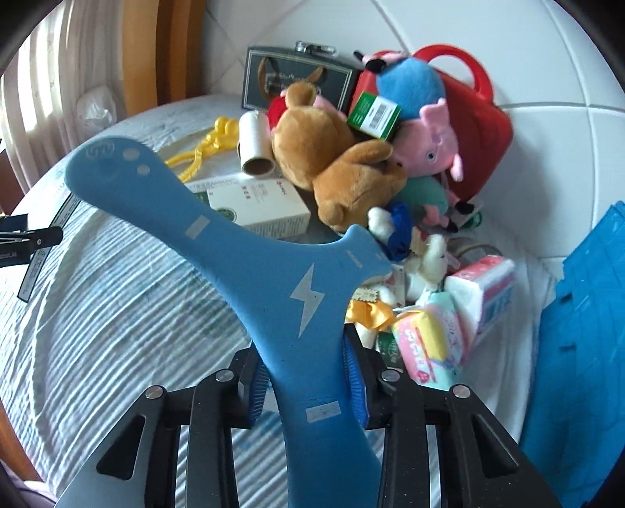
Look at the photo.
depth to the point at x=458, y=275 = 22.7 centimeters
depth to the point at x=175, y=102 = 52.2 centimeters
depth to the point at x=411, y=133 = 25.5 centimeters
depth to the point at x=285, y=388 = 8.8 centimeters
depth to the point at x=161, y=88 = 51.7 centimeters
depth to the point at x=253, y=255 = 10.2 centimeters
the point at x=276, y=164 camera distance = 30.0 centimeters
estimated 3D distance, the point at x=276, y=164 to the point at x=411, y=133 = 18.3 centimeters
